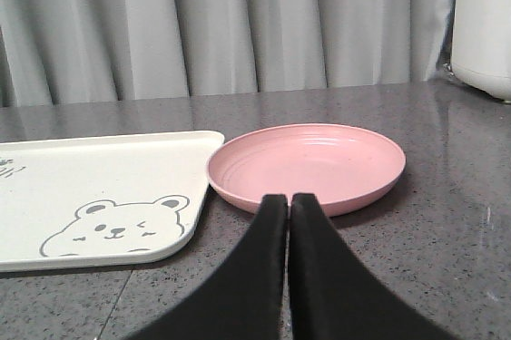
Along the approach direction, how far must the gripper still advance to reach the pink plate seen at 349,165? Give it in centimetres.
32 cm.
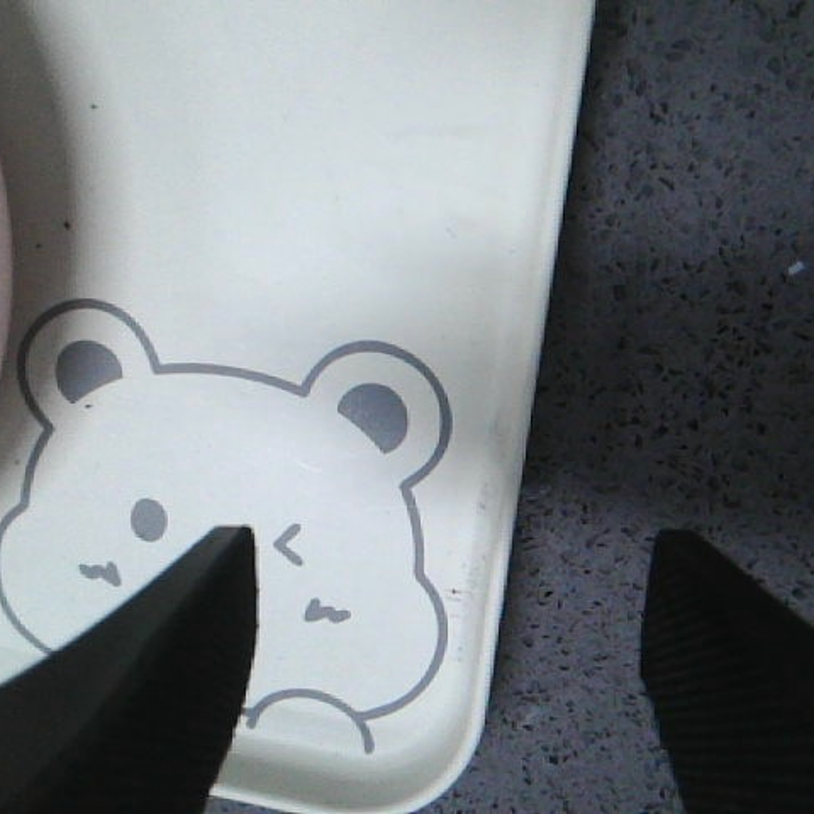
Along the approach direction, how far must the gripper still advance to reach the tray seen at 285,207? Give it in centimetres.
9 cm.
